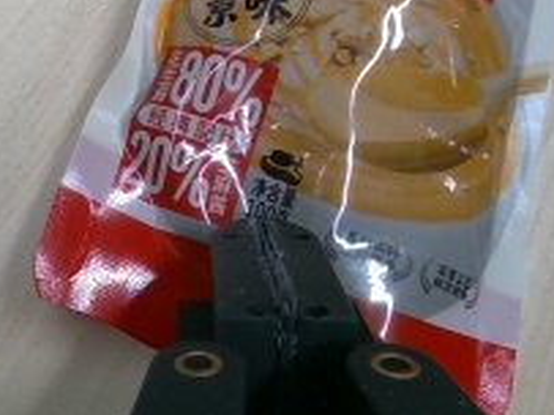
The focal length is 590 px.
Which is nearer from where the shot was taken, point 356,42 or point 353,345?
point 353,345

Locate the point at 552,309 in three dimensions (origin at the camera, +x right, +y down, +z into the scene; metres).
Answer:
(0.059, 0.022, 0.134)

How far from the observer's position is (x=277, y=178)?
0.104m

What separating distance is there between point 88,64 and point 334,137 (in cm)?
5.2

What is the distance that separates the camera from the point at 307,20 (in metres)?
0.114

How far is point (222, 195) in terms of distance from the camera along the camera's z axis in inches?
3.92

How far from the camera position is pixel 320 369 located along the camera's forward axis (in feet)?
0.246

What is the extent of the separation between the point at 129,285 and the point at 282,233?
0.097 ft

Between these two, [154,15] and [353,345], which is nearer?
[353,345]

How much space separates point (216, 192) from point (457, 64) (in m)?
0.056

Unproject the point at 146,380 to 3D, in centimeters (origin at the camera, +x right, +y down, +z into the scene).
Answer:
(-1.5, 1.9, 6.5)

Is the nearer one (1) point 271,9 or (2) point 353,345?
(2) point 353,345

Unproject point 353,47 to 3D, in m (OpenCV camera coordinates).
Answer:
(0.014, -0.030, 0.115)

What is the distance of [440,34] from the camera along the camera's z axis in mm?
121

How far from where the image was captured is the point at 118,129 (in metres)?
0.108

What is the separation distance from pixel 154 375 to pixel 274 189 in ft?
0.144

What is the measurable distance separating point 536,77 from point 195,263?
0.283 ft

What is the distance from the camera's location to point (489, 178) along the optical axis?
122 millimetres

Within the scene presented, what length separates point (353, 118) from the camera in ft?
0.371

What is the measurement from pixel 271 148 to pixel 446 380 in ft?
0.179

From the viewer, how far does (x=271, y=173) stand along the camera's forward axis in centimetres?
10.4
